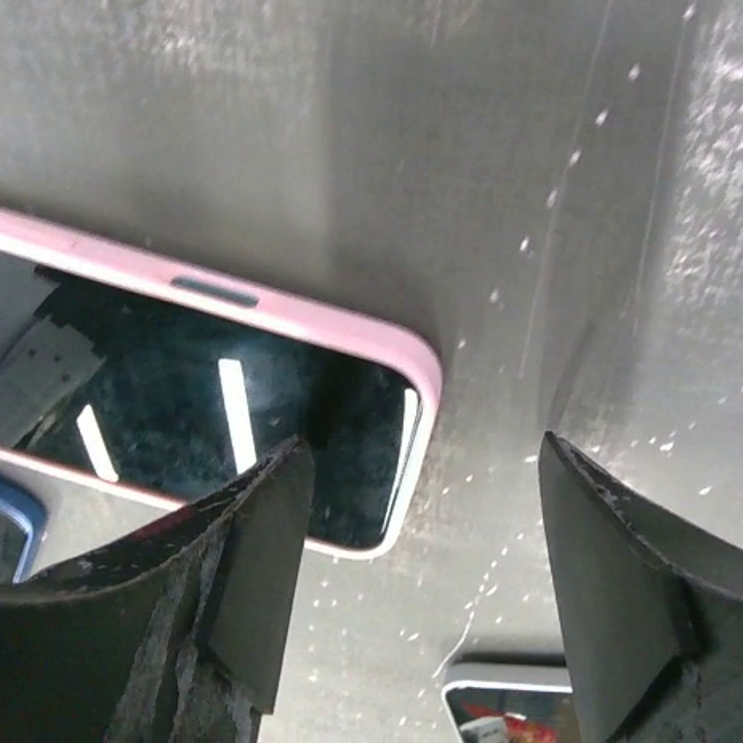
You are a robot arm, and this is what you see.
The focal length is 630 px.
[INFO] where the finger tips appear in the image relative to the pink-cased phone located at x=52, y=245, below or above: below
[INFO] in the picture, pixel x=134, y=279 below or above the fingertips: above
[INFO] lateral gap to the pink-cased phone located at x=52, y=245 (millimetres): left 80
